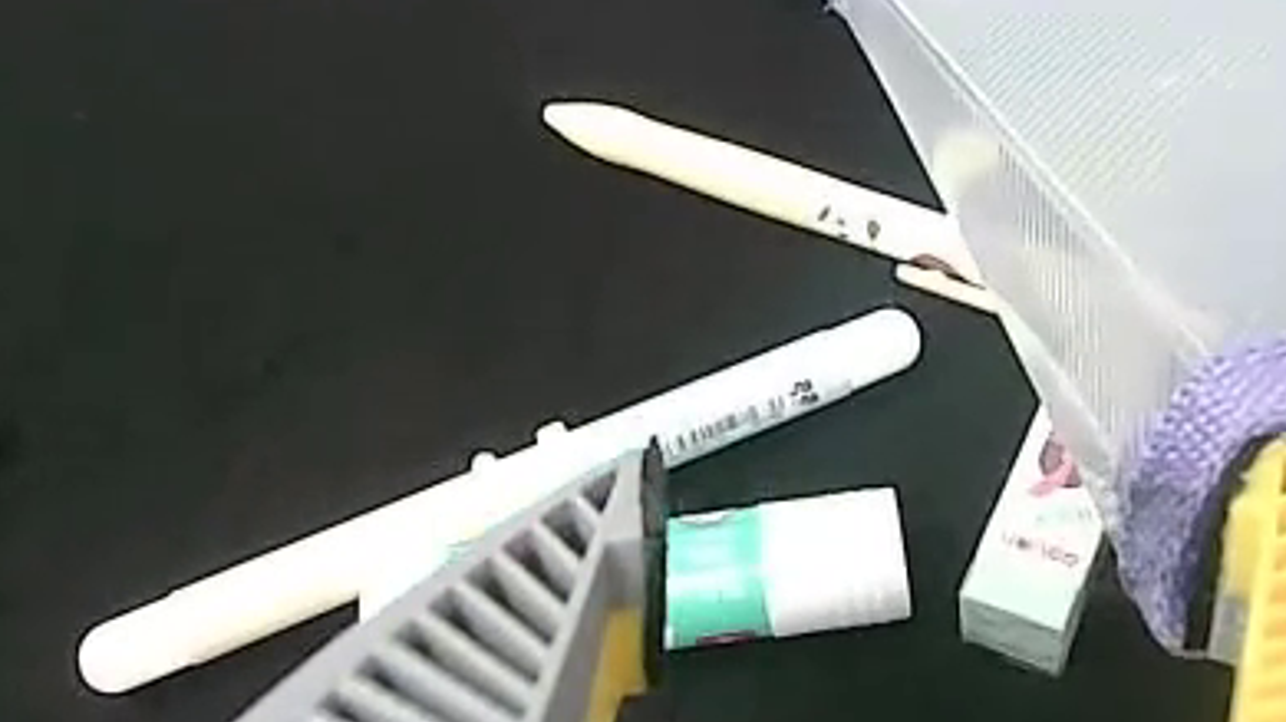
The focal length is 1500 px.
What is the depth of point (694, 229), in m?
0.311
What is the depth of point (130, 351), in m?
0.306
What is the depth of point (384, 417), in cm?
28.6
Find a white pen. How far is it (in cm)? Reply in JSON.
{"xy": [746, 397], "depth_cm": 26.3}
